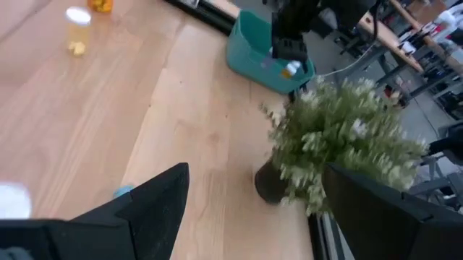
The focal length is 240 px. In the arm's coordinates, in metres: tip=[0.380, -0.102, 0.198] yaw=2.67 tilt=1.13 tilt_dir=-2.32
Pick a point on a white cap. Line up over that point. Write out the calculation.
White cap: at (77, 14)
Where the gripper would land: (145, 256)
Gap right in the image ~ -0.162 m
Gap up in the image ~ 0.247 m
Image right, in the arm's axes = (cos(yaw), sin(yaw)) = (cos(2.67), sin(2.67)) = (-0.891, 0.454)
Image up, in the arm's axes = (-sin(yaw), cos(yaw)) = (-0.454, -0.891)
Move = gap right * image right + gap up * image up = -0.162 * (-0.891, 0.454) + 0.247 * (-0.454, -0.891) = (0.032, -0.294) m
Goal = tip + move = (0.380, -0.102) + (0.032, -0.294) = (0.412, -0.396) m
Distance to move = sqrt(0.032**2 + (-0.294)**2) = 0.296 m
Already lined up (within 0.02 m)? 0.296 >= 0.02, so no
